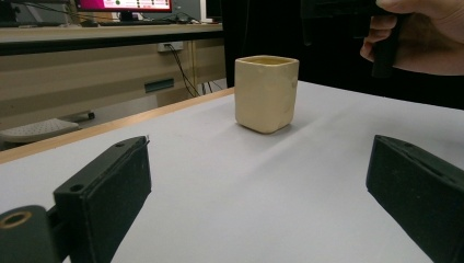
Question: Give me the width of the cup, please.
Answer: ~9.8 cm

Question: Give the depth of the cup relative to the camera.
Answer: ~34.4 cm

